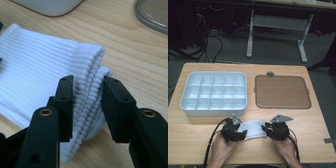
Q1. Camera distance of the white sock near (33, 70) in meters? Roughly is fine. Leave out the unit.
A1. 0.13

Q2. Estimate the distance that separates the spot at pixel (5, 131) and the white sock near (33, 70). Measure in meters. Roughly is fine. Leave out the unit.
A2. 0.05

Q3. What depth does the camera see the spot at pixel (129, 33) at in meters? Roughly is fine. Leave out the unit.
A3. 0.17

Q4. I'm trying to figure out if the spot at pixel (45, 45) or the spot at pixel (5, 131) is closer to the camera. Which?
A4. spot at pixel (5, 131)

